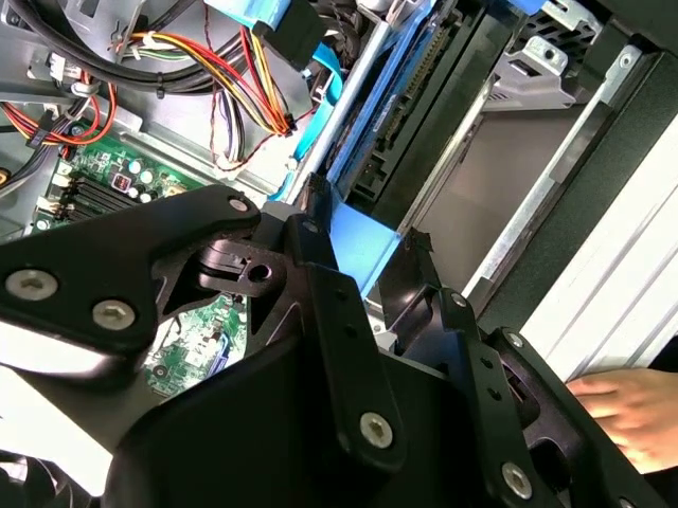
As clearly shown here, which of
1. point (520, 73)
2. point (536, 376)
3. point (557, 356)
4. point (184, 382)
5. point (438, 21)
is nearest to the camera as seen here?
point (536, 376)

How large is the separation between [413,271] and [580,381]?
32.9 cm

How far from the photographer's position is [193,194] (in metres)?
0.102

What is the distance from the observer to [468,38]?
140 millimetres

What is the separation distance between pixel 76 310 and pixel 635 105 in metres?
0.175

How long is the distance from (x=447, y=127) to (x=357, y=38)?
127 mm

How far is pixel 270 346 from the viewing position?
0.265 feet

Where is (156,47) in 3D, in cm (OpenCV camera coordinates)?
(-11.3, -12.8, 25.9)

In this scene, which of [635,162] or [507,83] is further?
[507,83]

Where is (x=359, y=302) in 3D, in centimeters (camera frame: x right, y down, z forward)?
(0.5, 1.1, 9.3)

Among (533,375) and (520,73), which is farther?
(520,73)

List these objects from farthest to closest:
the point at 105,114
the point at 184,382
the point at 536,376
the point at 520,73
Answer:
the point at 184,382
the point at 105,114
the point at 520,73
the point at 536,376

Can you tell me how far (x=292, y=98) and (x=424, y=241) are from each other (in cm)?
18.5

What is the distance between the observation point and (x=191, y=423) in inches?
2.34

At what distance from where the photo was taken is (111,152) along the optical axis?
0.285 metres

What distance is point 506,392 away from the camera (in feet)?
0.287

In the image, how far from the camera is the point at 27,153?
290 mm

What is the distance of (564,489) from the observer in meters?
0.087

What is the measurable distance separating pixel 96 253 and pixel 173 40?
0.192 metres

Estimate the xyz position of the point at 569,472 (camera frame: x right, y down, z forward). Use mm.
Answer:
(49, 47, 88)

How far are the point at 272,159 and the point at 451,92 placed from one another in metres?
0.178

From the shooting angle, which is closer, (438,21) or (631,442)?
(438,21)

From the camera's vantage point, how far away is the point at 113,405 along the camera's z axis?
0.204 feet
